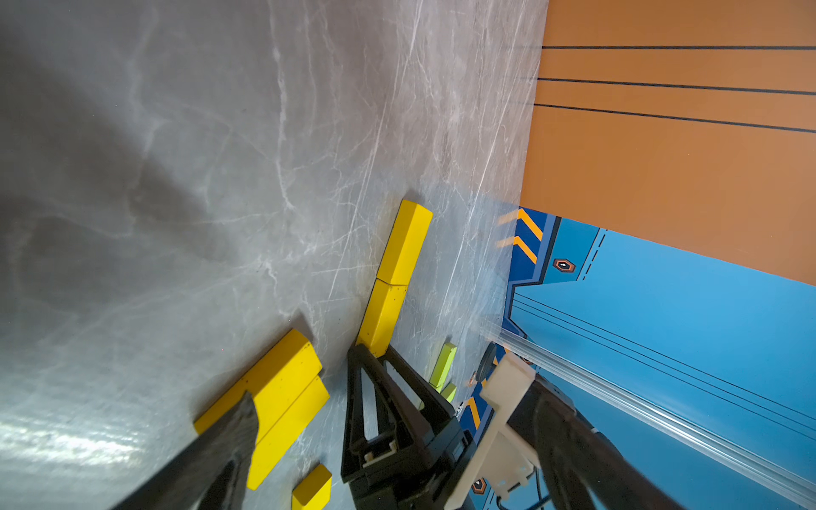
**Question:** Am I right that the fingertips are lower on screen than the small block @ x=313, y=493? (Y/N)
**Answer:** N

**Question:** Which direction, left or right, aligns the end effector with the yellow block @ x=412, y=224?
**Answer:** right

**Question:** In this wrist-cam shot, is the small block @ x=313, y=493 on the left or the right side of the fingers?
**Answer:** left

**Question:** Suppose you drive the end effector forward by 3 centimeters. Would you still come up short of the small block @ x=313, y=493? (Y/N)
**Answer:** Y

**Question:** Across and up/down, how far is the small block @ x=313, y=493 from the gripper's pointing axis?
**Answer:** left by 0.067 meters, down by 0.170 meters

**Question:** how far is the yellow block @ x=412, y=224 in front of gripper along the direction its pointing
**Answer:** 0.136 meters

